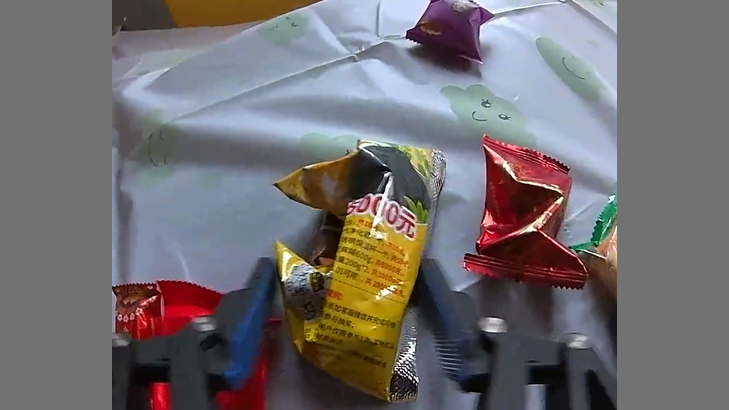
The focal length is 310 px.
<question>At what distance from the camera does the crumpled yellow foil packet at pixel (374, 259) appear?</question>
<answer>roughly 10 centimetres</answer>
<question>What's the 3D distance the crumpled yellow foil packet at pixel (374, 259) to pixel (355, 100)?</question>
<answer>roughly 11 centimetres</answer>
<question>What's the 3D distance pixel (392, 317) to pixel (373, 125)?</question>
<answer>roughly 11 centimetres</answer>
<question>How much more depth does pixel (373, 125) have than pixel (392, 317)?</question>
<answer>roughly 7 centimetres</answer>
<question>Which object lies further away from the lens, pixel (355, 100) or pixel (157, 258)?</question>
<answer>pixel (355, 100)</answer>
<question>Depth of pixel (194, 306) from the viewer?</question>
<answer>roughly 11 centimetres</answer>
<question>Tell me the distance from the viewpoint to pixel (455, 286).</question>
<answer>roughly 12 centimetres</answer>
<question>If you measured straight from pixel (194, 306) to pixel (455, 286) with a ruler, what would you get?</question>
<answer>roughly 11 centimetres</answer>
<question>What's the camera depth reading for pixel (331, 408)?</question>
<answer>roughly 10 centimetres</answer>
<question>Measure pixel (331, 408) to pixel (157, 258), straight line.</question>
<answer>roughly 12 centimetres</answer>
